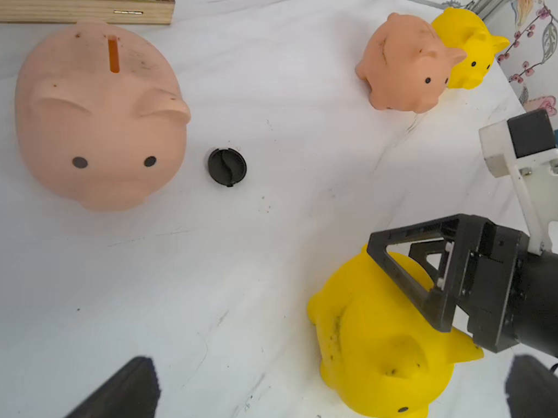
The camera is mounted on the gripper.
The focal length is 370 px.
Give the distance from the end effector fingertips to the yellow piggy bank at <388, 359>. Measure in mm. 153
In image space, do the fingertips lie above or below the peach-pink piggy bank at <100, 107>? below
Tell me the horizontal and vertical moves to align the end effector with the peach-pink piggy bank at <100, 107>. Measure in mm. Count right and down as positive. (-131, -25)
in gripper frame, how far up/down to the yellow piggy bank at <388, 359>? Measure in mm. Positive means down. 116
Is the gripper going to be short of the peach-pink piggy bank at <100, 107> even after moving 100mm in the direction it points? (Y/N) Y
